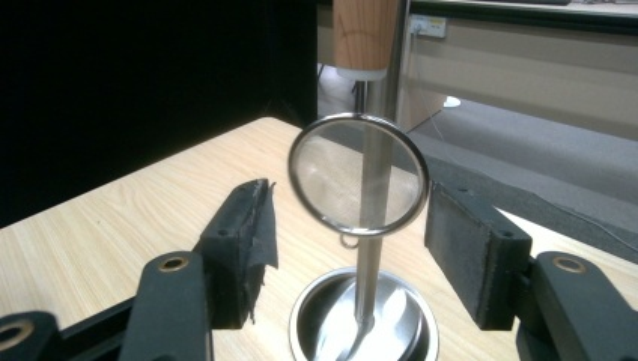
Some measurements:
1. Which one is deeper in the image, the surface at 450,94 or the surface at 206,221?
The surface at 450,94.
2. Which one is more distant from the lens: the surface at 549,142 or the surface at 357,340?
The surface at 549,142.
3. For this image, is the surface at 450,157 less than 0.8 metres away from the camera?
No.
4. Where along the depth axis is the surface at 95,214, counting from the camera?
Approx. 0.47 metres.
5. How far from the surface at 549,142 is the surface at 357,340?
Approx. 2.25 metres.
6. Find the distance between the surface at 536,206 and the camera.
Approx. 1.57 metres.
